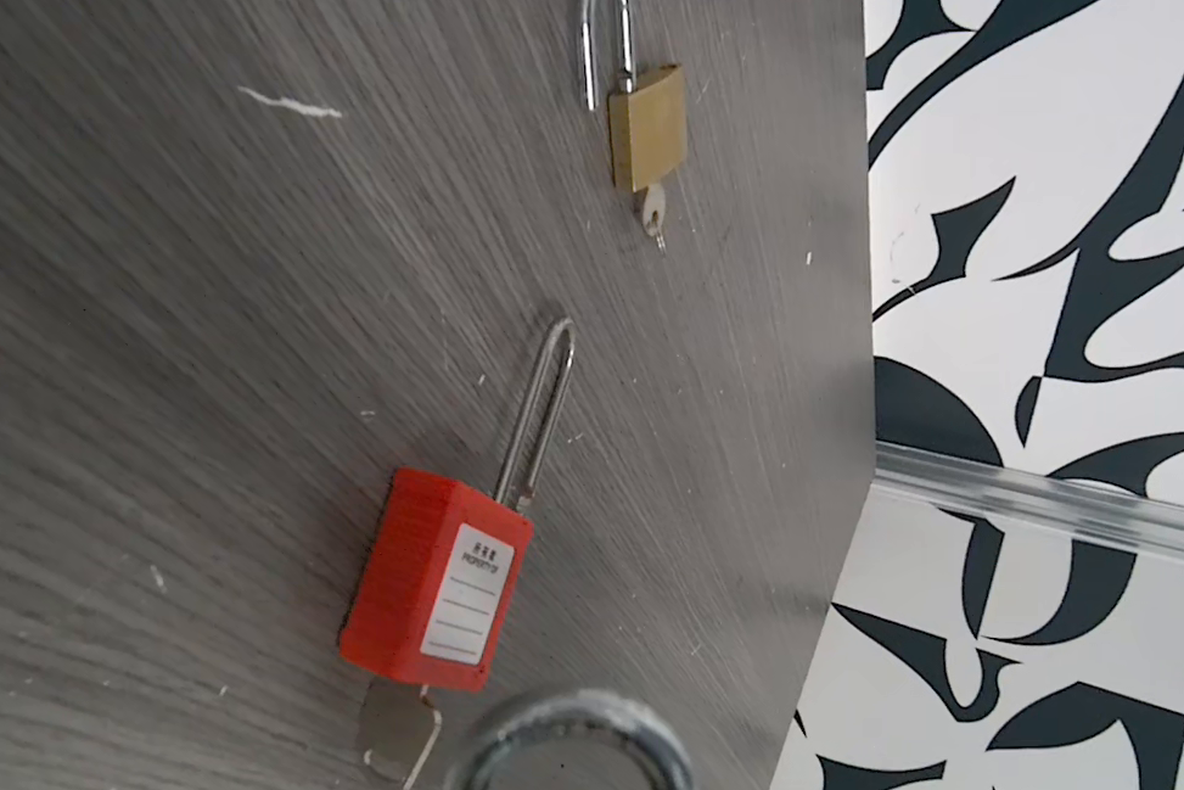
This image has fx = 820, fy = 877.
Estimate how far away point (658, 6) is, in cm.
25.9
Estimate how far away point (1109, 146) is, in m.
0.501
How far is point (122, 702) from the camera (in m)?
0.151
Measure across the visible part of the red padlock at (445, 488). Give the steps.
Physical size ≈ 3.6 cm
Edges: (395, 473), (524, 513)
Apparent size = √((524 − 395)² + (513 − 473)²) = 135 px
